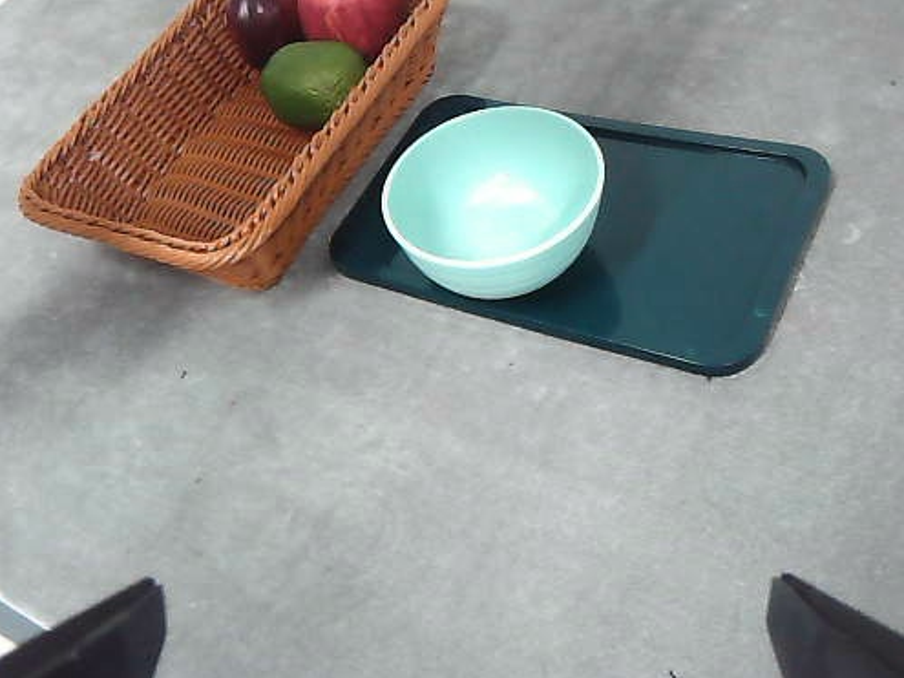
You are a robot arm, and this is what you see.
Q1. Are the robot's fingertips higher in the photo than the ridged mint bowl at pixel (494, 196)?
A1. No.

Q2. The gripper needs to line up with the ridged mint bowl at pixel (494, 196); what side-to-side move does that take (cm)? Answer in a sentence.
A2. To be in line with the ridged mint bowl at pixel (494, 196), the fingertips should slide 1.7 centimetres right.

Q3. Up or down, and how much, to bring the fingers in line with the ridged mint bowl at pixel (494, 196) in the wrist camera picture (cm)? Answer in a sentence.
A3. The up/down offset of the ridged mint bowl at pixel (494, 196) from the tool axis, in the gripper frame, is 1.1 centimetres up.

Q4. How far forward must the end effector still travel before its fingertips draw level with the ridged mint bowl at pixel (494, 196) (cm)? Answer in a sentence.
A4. Looking down the gripper's axis, the fingertips are behind the ridged mint bowl at pixel (494, 196) by 39.8 centimetres.

